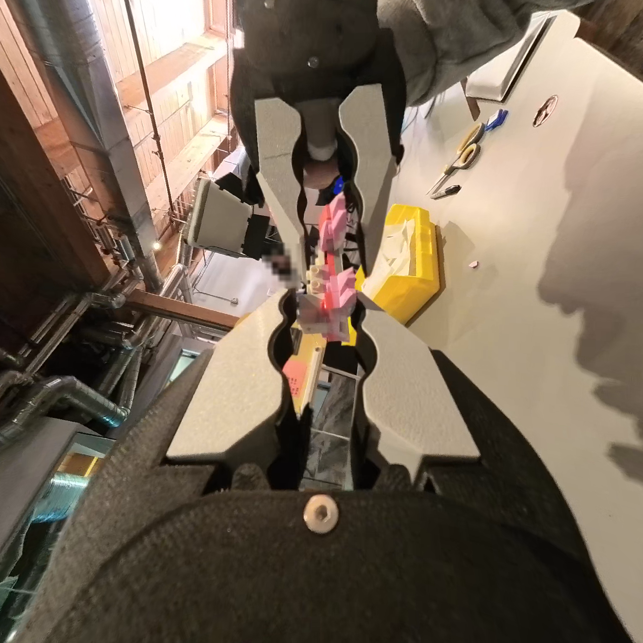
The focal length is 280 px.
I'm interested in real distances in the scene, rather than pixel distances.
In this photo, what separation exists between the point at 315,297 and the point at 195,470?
0.092 meters

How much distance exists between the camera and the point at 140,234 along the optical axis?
9.484 ft

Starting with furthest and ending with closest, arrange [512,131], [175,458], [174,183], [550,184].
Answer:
[174,183]
[512,131]
[550,184]
[175,458]

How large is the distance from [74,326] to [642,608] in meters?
4.081

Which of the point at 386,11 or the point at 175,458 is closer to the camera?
the point at 175,458

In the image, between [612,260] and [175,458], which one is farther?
[612,260]

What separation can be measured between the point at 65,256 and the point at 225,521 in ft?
11.362

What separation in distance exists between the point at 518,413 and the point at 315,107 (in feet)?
1.049

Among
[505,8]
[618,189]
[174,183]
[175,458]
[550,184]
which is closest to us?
[175,458]

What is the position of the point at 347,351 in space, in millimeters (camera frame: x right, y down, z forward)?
(303, 340, 3201)

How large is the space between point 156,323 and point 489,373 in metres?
3.778

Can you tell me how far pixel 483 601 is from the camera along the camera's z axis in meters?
0.041

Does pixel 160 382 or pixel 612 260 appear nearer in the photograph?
pixel 612 260

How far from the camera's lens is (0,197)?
2073mm

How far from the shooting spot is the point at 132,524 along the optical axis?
0.052 metres

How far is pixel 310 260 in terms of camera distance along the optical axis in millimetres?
157

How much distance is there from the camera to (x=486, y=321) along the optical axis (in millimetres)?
367

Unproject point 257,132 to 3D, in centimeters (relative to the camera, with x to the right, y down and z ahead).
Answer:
(-3.4, -10.3, 15.3)

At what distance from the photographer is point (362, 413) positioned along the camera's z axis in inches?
2.98

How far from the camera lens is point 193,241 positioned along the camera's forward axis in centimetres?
86.4

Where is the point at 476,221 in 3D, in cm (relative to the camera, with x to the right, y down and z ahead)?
(25.5, -16.4, 45.7)

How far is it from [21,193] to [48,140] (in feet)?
2.315

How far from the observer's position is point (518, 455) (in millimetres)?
63
